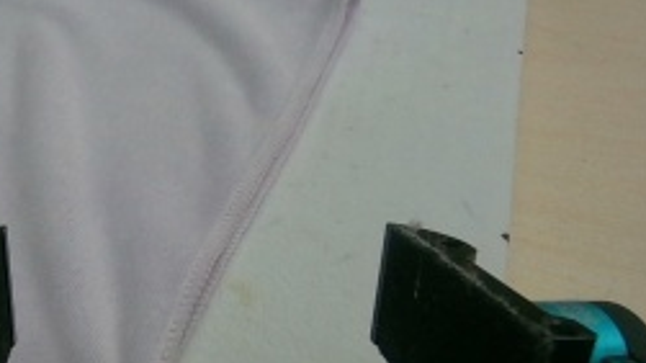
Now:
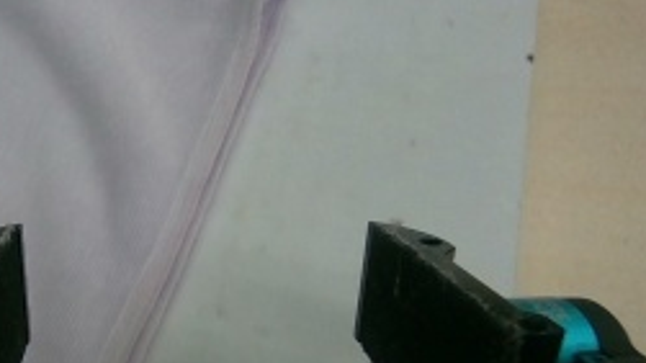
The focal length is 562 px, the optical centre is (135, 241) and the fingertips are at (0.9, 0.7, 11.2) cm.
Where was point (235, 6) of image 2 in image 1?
[326, 2]
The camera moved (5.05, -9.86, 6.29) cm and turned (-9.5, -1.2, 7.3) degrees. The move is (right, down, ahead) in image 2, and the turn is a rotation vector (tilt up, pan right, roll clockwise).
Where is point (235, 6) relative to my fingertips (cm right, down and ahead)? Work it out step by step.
In image 1: (326, 2)
Lens distortion: small
With the camera's turn undone = (326, 2) rotated by (9.5, 1.2, -7.3) degrees = (317, -146)
Shift in y = -146 - 6 = -152 px
Pixels from centre = -146 - 241 = -387 px
Depth = (focal length * move down - pixels from centre * move ahead) / shift = (562 * (-9.86) - (-387) * 6.29) / (-152) = (-5541.32 - (-2434.23)) / (-152) = -3107.09 / (-152) = 20.4 cm
Right of the camera = (x - centre x) * depth / focal length = (235 - 135) * 20.4 / 562 = 3.6 cm
Down from the camera = (y - centre y) * depth / focal length = (6 - 241) * 20.4 / 562 = -8.5 cm
From the fingertips = (right, down, depth) - fingertips = (3.6, -8.5, 20.4) - (0.9, 0.7, 11.2) = (2.7, -9.2, 9.2) cm
Between the fingers? no
